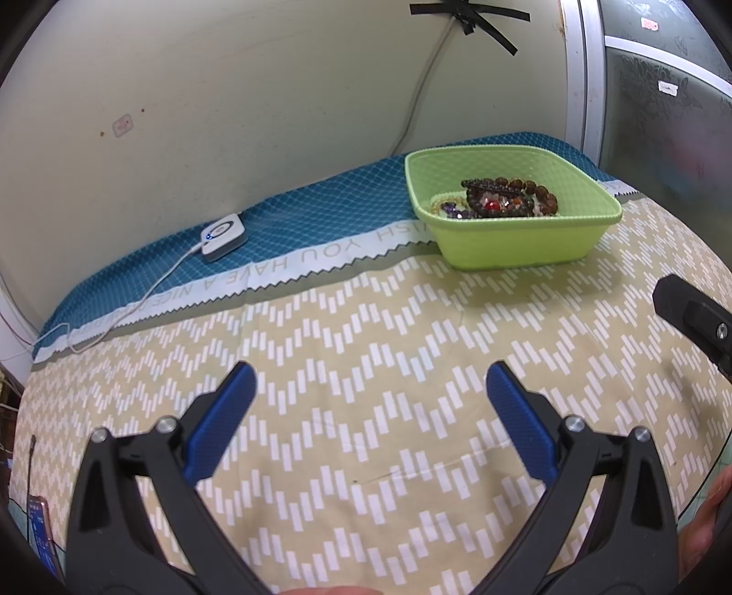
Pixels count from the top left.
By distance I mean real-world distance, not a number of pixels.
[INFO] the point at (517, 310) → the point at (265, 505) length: 7.5 inches
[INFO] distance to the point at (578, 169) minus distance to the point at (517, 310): 1.3 inches
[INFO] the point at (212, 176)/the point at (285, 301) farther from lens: the point at (212, 176)
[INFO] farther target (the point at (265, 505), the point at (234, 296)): the point at (234, 296)
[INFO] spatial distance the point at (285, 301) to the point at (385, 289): 3.1 inches
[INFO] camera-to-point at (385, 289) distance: 8.0 inches
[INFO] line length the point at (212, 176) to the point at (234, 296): 8.0 inches
